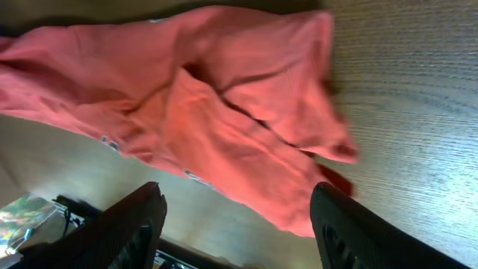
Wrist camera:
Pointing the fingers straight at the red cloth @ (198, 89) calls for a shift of 3.5 centimeters left and 1.8 centimeters up.
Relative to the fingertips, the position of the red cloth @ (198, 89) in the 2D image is higher.
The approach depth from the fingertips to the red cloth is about 13.9 centimeters.
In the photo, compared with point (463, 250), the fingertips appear higher.
